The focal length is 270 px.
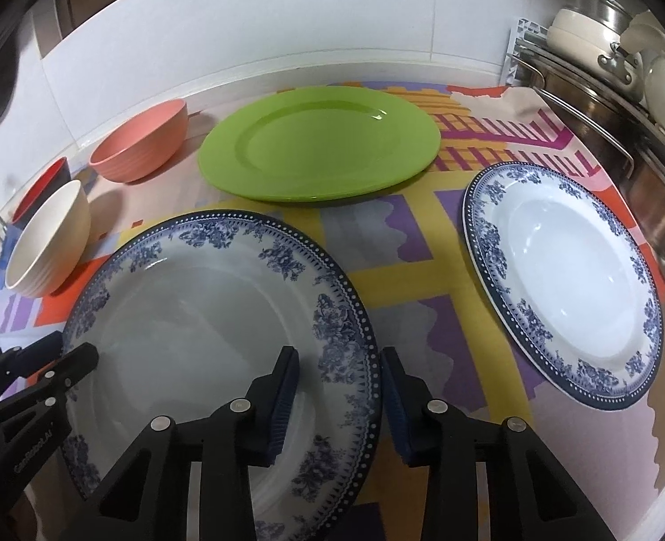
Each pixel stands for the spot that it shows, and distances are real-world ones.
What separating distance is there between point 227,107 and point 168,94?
10.0cm

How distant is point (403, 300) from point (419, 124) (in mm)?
171

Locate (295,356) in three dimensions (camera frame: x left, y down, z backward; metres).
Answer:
(0.015, 0.036, -0.110)

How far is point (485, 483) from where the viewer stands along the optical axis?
81mm

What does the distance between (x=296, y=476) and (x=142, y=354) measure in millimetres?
107

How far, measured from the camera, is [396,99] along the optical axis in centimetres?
24.4

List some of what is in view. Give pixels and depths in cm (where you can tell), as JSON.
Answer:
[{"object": "green plate", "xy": [321, 148], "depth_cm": 21.6}, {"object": "stacked pots", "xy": [601, 41]}]

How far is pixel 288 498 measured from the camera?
0.079 meters

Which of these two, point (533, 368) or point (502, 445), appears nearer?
point (502, 445)

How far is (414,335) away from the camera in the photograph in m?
0.127

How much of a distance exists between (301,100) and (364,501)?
339 millimetres

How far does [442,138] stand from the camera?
23.0 cm

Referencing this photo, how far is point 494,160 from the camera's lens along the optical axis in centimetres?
21.0

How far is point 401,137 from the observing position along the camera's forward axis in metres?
0.210

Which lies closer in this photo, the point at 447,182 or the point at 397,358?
the point at 397,358

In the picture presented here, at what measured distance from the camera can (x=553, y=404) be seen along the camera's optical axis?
0.314ft

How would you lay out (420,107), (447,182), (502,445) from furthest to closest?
(420,107)
(447,182)
(502,445)

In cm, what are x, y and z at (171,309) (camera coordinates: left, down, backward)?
(9.4, 2.2, -13.9)
